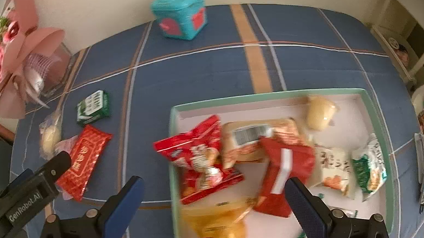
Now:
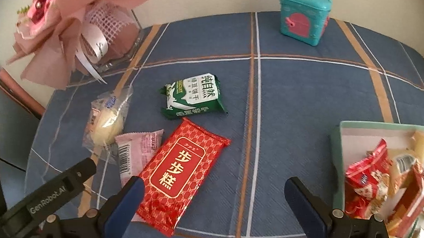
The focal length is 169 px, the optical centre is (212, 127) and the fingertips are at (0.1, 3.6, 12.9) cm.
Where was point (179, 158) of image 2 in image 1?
[81, 151]
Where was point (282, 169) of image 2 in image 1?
[143, 150]
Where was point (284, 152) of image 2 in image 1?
[143, 137]
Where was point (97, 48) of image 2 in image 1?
[36, 86]
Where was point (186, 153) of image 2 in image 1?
[85, 148]
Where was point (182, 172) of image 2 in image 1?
[83, 160]
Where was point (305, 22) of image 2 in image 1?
[174, 23]
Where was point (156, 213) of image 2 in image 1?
[71, 187]
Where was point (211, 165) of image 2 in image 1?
[99, 153]
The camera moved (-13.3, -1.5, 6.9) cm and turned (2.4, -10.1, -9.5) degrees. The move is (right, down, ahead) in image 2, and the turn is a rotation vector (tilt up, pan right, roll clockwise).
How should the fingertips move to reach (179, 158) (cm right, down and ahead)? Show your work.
Same point in image 1: (81, 151)
Lens distortion: too large to triangulate
Estimated depth ≈ 16.0 cm
Right of the camera ≈ -3.3 cm
Down from the camera ≈ 3.0 cm
Offset = (right, down, depth) − fingertips = (-3.3, 3.0, 16.0) − (0.1, 3.6, 12.9) = (-3.4, -0.6, 3.1) cm
If I closed now, would that point be between the fingertips? no
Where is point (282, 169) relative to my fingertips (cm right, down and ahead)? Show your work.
Same point in image 1: (143, 150)
Lens distortion: too large to triangulate
Estimated depth ≈ 15.7 cm
Right of the camera ≈ 7.0 cm
Down from the camera ≈ 4.2 cm
Offset = (right, down, depth) − fingertips = (7.0, 4.2, 15.7) − (0.1, 3.6, 12.9) = (6.9, 0.6, 2.8) cm
If I closed now, would that point be between the fingertips? no
